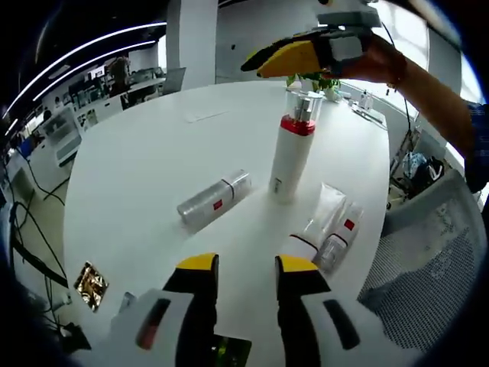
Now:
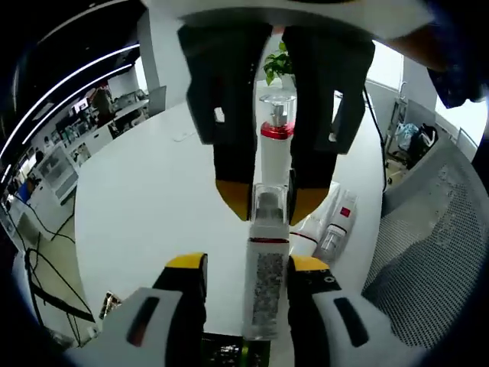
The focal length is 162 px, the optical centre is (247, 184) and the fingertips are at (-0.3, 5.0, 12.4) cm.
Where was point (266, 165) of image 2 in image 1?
[280, 159]
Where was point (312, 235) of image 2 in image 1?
[313, 242]
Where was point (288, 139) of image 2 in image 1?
[308, 137]
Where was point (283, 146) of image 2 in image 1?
[302, 143]
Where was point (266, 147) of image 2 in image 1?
[284, 140]
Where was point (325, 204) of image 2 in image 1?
[330, 213]
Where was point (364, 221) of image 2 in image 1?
[364, 236]
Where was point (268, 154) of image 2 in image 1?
[285, 148]
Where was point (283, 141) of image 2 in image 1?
[303, 137]
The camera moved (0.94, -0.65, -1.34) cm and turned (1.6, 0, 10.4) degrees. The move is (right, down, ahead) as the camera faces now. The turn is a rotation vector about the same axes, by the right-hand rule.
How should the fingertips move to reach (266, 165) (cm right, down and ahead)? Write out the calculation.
Match in image 1: (280, 159)
Lens distortion: small
With the camera's turn undone = (280, 159) rotated by (-1.6, 0, -10.4) degrees = (275, 158)
Disparity in x = 275 - 266 = 9 px, too small to triangulate
Depth by eye: about 22.0 cm
Right of the camera = (x - centre x) * depth / focal length = (266 - 247) * 22.0 / 162 = 2.6 cm
Down from the camera = (y - centre y) * depth / focal length = (165 - 184) * 22.0 / 162 = -2.6 cm
From the fingertips = (right, down, depth) - fingertips = (2.6, -2.6, 22.0) - (-0.3, 5.0, 12.4) = (2.9, -7.6, 9.6) cm
Between the fingers? no
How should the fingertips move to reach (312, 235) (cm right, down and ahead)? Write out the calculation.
Match in image 1: (313, 242)
Lens distortion: too large to triangulate
Depth by eye: about 18.3 cm
Right of the camera: about 8.1 cm
Down from the camera: about 6.5 cm
From the fingertips = (right, down, depth) - fingertips = (8.1, 6.5, 18.3) - (-0.3, 5.0, 12.4) = (8.4, 1.5, 5.9) cm
Between the fingers? no
